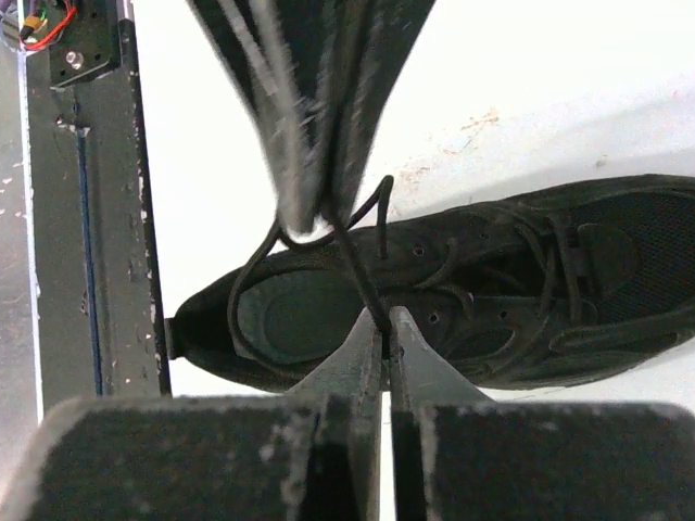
1. Given the spot at pixel [402, 269] and the spot at pixel [62, 50], return the one closer to the camera.
the spot at pixel [402, 269]
2. Which sits further from the lens, the spot at pixel [141, 110] or the spot at pixel [236, 293]?
the spot at pixel [141, 110]
3. Range to the spot at pixel [222, 252]? (Unit: centimeters)
35.2 cm
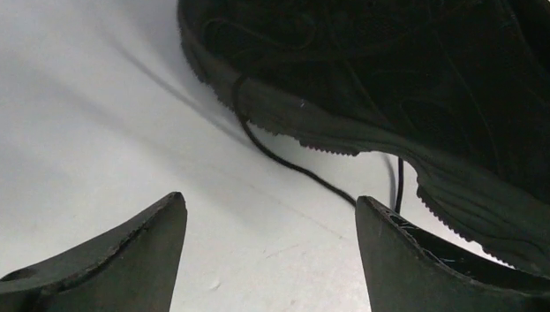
4. Given the spot at pixel [319, 193] and the spot at pixel [490, 136], return the one closer to the camera.
the spot at pixel [490, 136]
5. Which sits further from the lens, the spot at pixel [83, 102] or the spot at pixel [356, 21]?
the spot at pixel [83, 102]
6. Range to the spot at pixel [111, 28]? (Unit: centimeters)
23.2 cm
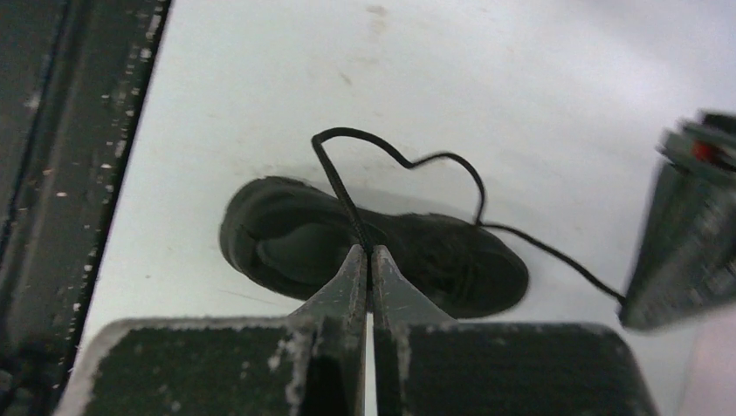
7. Given the spot at pixel [548, 92] and the spot at pixel [283, 77], return the one closer to the camera.
the spot at pixel [283, 77]
8. Which sits further from the lens, the spot at pixel [519, 287] or the spot at pixel [682, 173]?
the spot at pixel [519, 287]
9. Range to the spot at pixel [588, 27]? (Unit: centimeters)
41.0 cm
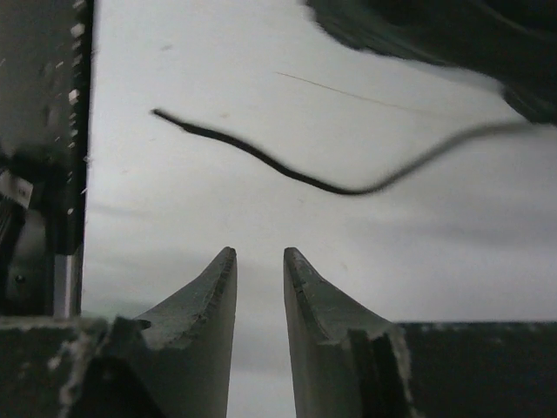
10. Given the spot at pixel [118, 169] and the spot at pixel [382, 364], return the one closer to the camera.
the spot at pixel [382, 364]
11. Which sits further from the lens, the spot at pixel [4, 218] or the spot at pixel [436, 259]?
the spot at pixel [436, 259]
12. Range to the spot at pixel [67, 271]? (Unit: centimeters)
23.3 cm
